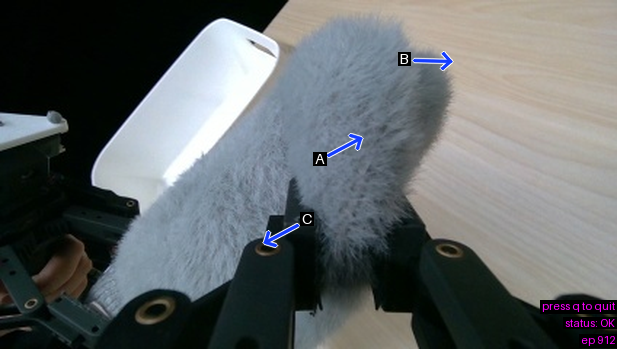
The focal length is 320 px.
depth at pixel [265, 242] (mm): 74
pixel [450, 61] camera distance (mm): 316
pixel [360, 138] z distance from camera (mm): 84
